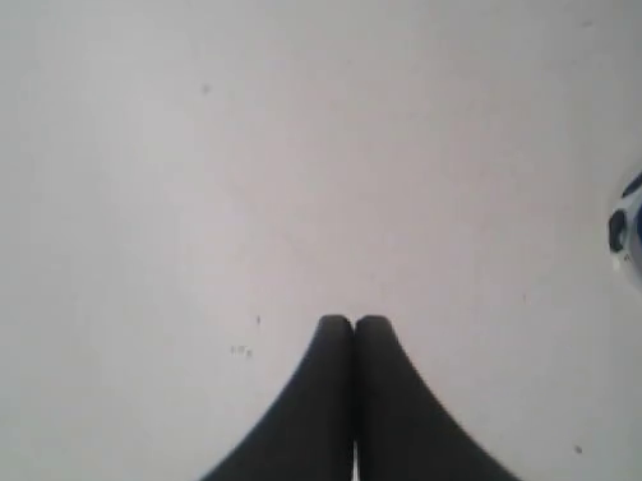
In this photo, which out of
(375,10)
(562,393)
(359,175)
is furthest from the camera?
(562,393)

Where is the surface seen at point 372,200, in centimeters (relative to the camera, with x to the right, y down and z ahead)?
(1.9, -1.4, 22.8)

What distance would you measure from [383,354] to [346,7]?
137 mm

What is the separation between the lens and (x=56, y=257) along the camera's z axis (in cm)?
24.0

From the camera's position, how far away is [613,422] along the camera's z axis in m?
0.264

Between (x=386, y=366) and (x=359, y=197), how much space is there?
0.136 m

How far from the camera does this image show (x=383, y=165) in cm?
22.2

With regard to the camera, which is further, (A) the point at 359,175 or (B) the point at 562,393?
(B) the point at 562,393

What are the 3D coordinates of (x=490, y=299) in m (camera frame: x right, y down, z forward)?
(0.065, 0.023, 0.242)

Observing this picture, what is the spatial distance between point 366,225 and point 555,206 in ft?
0.227

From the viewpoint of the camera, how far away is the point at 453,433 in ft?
0.262

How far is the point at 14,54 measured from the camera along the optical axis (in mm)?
212

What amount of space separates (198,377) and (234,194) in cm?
7.9

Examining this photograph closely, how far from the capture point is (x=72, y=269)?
9.52 inches

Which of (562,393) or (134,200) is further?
(562,393)

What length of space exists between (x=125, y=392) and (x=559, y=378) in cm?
17.4

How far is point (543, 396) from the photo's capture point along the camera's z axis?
25.9 centimetres

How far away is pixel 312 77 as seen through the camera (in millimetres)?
211

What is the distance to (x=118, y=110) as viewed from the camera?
218mm

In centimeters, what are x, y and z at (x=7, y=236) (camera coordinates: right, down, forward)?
(-11.5, -0.2, 23.8)

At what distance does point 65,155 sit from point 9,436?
0.126 metres

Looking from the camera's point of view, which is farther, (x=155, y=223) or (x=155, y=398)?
(x=155, y=398)

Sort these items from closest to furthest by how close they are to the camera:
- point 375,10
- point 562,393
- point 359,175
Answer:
point 375,10
point 359,175
point 562,393
